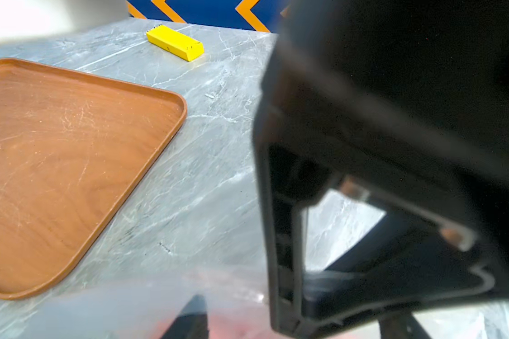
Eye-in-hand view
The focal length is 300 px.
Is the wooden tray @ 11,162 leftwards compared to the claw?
yes

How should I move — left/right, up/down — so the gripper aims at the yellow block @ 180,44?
left: 16.0cm / up: 0.0cm

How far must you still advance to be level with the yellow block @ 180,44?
36.6cm

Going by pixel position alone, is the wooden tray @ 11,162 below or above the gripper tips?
above

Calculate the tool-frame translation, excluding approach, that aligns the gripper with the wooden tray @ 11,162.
left: 27.9cm / down: 7.0cm

